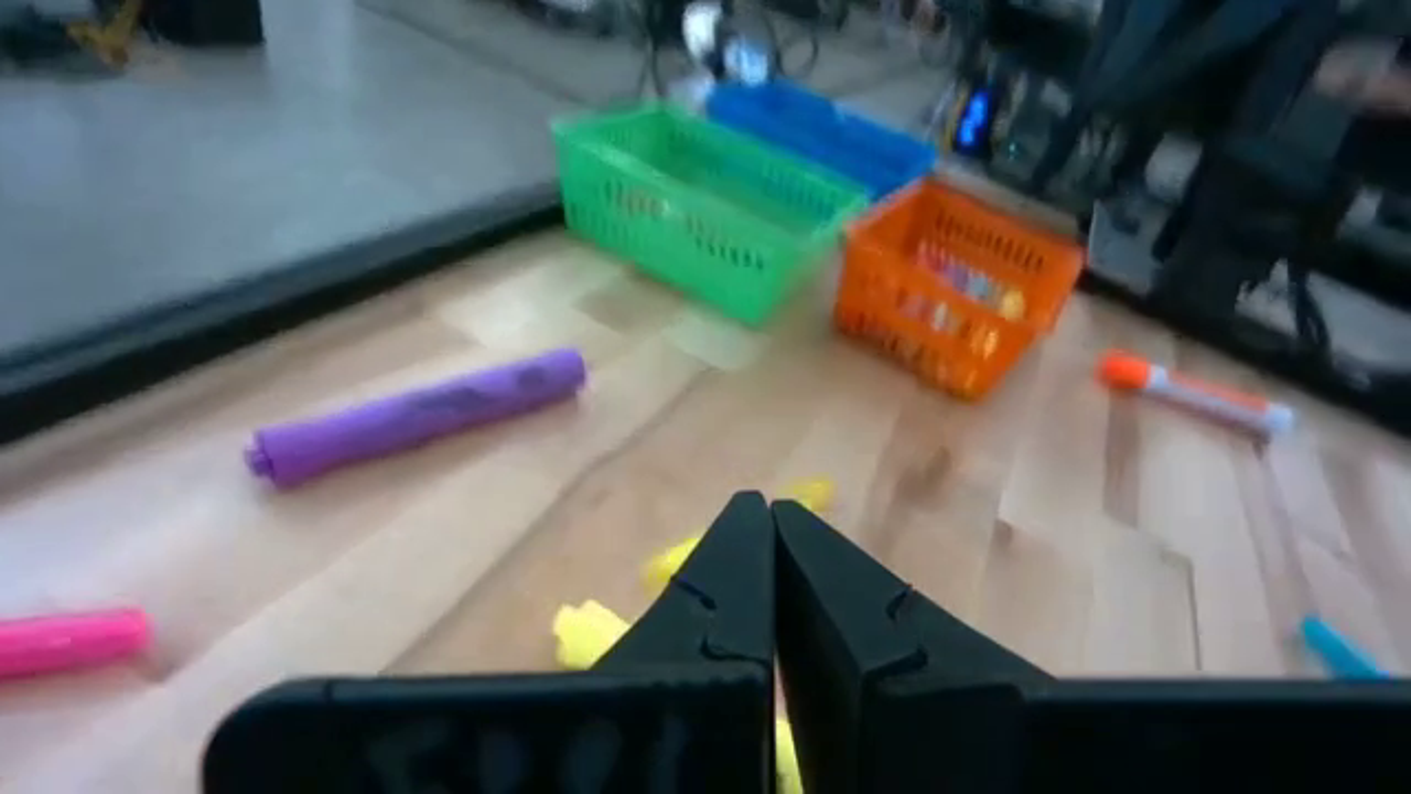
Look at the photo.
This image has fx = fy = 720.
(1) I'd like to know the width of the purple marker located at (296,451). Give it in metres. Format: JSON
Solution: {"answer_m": 0.018}
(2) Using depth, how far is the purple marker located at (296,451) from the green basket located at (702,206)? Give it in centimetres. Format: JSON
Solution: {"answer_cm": 20.6}
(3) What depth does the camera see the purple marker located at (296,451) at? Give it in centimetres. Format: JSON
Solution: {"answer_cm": 21.7}
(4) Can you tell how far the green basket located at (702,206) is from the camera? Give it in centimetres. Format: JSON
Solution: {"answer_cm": 34.2}
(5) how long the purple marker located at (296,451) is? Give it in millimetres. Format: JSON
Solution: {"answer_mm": 118}
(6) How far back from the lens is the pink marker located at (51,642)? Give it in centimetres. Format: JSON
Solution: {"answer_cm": 16.4}
